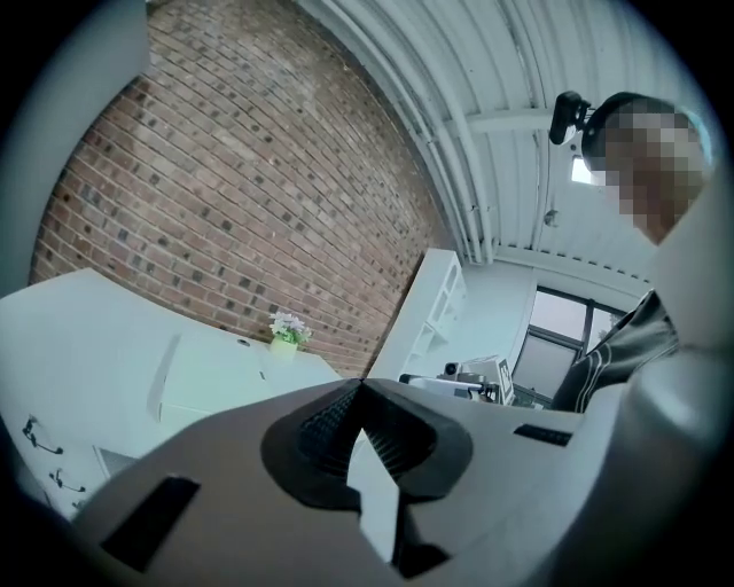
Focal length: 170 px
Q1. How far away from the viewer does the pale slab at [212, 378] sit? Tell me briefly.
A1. Looks like 0.35 metres.

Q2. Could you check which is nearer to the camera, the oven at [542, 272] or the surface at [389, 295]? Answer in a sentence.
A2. I can't tell, because I don't see any oven.

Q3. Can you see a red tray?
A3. no

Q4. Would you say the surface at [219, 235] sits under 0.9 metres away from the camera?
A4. yes

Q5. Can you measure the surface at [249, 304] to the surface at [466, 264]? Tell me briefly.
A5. Close to 2.81 metres.

